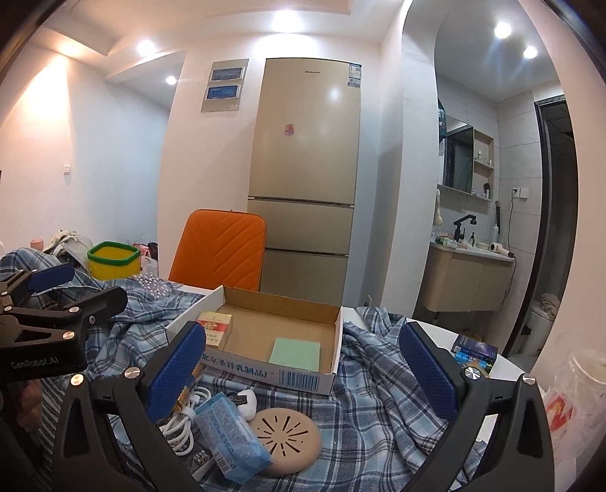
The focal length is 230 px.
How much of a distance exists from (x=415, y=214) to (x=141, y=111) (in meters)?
3.468

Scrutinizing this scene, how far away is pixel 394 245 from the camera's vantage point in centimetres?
118.2

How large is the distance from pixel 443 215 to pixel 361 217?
0.671 m

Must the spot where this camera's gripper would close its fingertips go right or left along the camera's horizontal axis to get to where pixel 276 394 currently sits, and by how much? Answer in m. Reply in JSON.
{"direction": "left", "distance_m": 0.031}

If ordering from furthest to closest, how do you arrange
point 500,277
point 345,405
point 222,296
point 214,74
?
point 214,74 > point 500,277 > point 222,296 > point 345,405

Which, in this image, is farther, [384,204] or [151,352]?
[384,204]

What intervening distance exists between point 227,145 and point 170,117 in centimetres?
64.3

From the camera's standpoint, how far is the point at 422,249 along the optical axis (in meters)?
1.179

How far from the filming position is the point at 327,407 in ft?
0.705

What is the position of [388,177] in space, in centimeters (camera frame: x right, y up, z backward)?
(52.2, 47.6, -130.6)

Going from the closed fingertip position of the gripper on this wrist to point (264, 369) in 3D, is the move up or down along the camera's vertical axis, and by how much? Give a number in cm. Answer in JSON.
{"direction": "down", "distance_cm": 9.8}

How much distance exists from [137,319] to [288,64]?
127.9 centimetres

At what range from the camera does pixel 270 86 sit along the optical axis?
94.6 centimetres

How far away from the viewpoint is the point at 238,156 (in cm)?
150.2

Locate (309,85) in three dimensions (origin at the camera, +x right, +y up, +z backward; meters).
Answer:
(0.032, 0.854, -0.942)

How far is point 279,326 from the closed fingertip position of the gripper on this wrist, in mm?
281

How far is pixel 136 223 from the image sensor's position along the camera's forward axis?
2.655 meters

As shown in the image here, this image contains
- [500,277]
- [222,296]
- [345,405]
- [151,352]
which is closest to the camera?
[345,405]

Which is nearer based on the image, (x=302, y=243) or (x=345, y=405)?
(x=345, y=405)

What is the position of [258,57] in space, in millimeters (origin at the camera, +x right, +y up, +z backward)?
(-352, 1560, -1310)

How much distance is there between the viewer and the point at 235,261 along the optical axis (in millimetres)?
701

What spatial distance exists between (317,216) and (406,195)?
1.641 ft

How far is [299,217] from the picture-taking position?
1.092 m

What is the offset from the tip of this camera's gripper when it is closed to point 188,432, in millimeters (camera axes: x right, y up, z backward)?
(-100, -116, -9)

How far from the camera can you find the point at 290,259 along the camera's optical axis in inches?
44.74

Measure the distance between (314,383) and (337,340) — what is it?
95 mm

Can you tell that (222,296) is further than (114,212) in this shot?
No
